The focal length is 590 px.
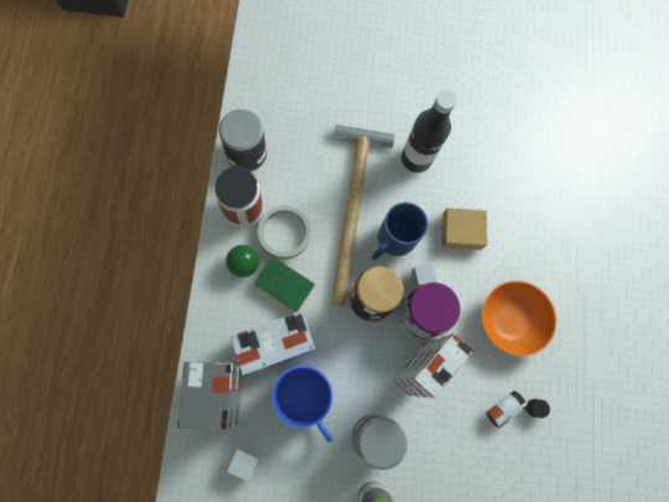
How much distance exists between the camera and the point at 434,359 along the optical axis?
0.835 m

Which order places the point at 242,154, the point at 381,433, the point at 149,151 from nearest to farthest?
the point at 381,433, the point at 242,154, the point at 149,151

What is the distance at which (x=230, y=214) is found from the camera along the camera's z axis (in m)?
0.970

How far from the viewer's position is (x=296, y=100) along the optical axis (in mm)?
1112

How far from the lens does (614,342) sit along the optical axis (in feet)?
3.423

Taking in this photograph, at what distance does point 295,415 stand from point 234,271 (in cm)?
25.8

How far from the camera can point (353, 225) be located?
3.407 ft

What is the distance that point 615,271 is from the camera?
107.2 cm

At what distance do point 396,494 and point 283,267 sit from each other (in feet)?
1.353

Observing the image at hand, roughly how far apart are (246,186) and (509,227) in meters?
0.483

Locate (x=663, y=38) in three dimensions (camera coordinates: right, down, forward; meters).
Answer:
(0.657, -0.425, 1.186)

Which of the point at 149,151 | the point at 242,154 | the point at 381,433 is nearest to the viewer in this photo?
the point at 381,433

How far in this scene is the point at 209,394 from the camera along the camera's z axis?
82.7 cm

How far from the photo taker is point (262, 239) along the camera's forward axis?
102.4 centimetres

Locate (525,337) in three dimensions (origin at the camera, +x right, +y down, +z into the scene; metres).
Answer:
(0.329, 0.149, 1.028)

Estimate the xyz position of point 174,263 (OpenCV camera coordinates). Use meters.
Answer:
(-0.451, 0.036, 1.659)

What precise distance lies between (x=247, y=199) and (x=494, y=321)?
474 millimetres

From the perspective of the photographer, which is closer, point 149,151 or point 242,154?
point 242,154

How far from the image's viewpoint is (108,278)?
1640 mm

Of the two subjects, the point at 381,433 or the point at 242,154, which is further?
the point at 242,154

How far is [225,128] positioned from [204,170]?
77.8cm

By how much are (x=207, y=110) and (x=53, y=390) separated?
89.4cm
